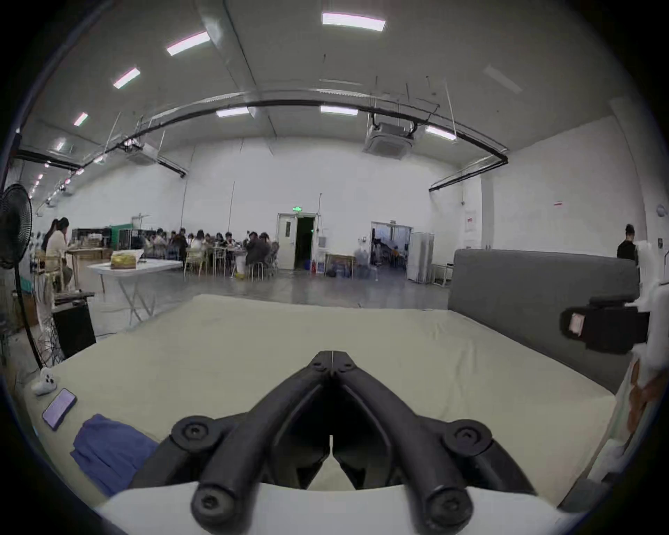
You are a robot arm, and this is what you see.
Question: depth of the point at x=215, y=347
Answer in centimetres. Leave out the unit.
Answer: 62.5

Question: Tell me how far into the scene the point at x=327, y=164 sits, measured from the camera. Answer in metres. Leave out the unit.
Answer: 7.019

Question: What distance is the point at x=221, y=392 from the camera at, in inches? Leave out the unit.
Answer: 16.1

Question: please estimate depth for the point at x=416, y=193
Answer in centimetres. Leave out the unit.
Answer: 745.5

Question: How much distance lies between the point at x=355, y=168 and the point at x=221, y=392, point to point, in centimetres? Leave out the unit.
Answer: 806.5

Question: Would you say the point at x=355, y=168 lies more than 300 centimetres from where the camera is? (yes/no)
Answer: Yes.

